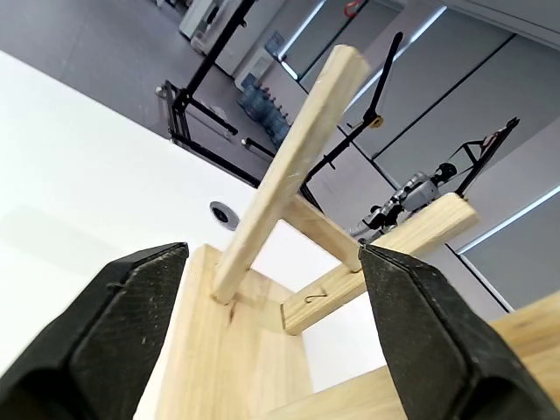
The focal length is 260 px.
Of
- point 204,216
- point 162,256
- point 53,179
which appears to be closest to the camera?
point 162,256

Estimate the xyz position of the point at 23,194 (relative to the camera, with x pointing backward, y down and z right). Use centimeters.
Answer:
(-20.8, -2.7, -20.2)

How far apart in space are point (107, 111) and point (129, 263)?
384 mm

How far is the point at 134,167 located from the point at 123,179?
33mm

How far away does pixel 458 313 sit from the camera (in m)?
0.060

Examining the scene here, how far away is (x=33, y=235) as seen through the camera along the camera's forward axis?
19.5cm

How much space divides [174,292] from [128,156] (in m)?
0.302

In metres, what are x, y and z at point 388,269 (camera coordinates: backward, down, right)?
(-0.082, 0.013, 0.034)

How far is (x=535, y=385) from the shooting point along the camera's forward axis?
0.163ft

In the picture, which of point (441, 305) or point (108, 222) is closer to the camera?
point (441, 305)

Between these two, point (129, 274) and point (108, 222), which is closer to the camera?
point (129, 274)

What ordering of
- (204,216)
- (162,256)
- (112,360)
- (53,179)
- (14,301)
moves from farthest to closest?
(204,216) → (53,179) → (14,301) → (162,256) → (112,360)

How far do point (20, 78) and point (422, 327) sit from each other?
0.426m

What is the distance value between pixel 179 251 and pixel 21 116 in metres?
0.290

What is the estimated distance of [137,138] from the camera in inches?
14.51

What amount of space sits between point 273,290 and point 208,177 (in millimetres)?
234

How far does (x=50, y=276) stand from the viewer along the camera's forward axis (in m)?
0.186

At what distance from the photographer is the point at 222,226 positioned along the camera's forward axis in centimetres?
38.1

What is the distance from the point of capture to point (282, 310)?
0.300m

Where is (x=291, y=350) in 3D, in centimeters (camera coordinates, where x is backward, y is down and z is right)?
(-27.2, 12.4, 1.2)

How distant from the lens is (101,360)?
0.057 meters

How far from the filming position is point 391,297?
79 mm

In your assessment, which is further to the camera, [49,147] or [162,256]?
[49,147]
